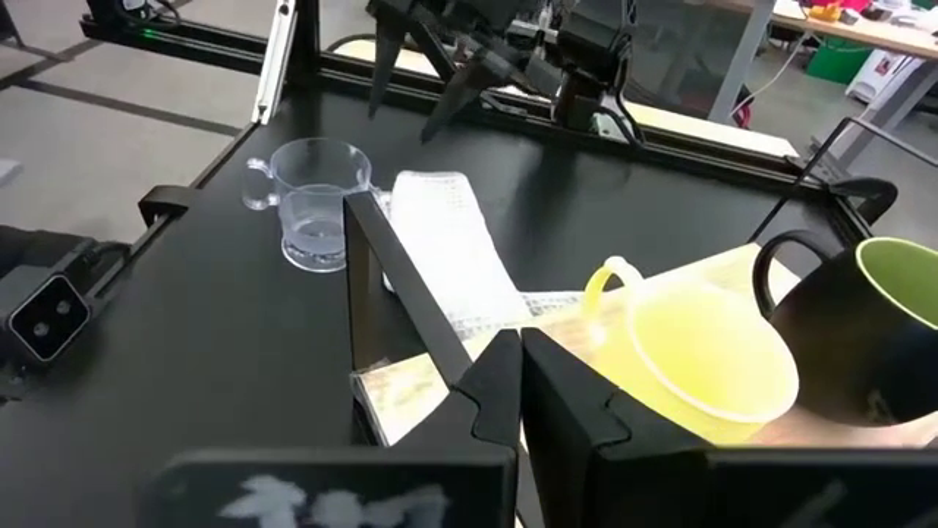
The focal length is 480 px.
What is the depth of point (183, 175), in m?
1.64
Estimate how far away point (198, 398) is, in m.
0.30
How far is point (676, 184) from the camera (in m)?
0.60
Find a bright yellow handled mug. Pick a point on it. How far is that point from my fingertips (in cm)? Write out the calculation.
Where the fingertips would meet: at (516, 346), depth ≈ 10.9 cm
Bright yellow handled mug: at (714, 349), depth ≈ 24.4 cm
Ahead = object depth - fingertip depth = 24.4 - 10.9 = 13.5 cm
Right of the fingertips ≈ 11.5 cm
Down from the fingertips ≈ 2.5 cm
Straight-line distance = sqrt(ahead^2 + right^2 + down^2) = sqrt(13.5^2 + 11.5^2 + 2.5^2) = 17.9 cm
